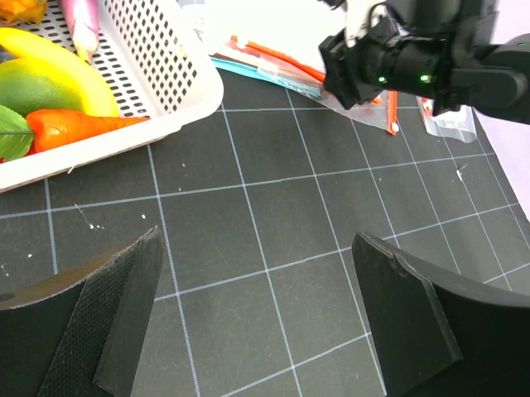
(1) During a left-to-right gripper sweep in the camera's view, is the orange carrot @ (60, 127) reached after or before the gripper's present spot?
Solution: Before.
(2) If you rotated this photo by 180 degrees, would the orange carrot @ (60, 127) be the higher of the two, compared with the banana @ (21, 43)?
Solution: Yes.
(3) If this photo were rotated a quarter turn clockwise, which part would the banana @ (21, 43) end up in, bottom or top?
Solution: Top.
